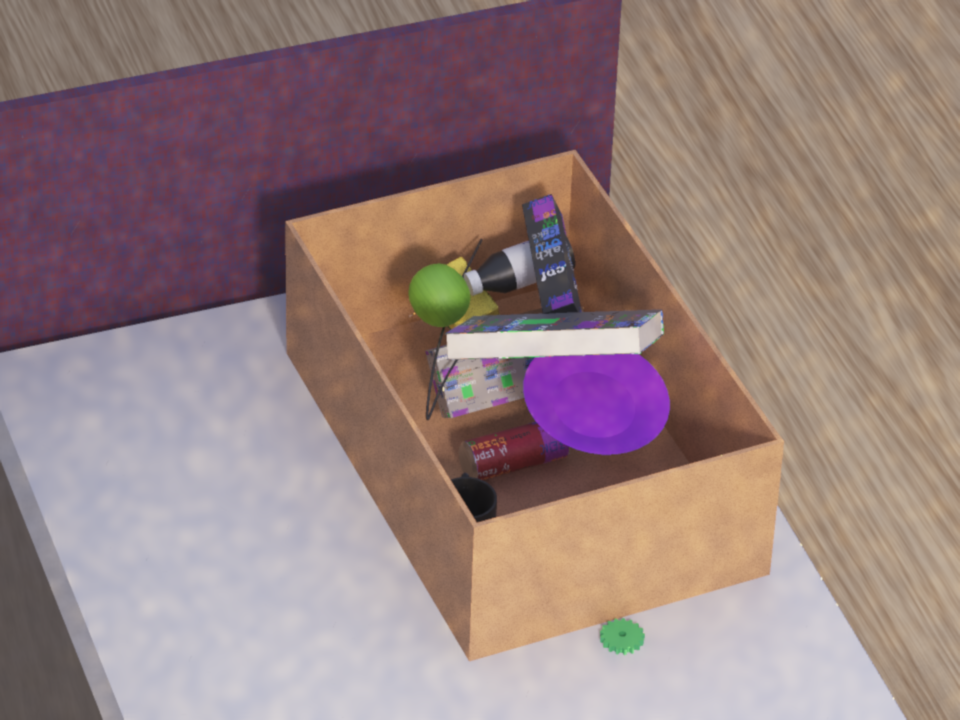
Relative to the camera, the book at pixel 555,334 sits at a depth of 4.73 m.
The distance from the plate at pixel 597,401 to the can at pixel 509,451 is 0.14 m.
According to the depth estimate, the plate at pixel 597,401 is 4.85 m from the camera.
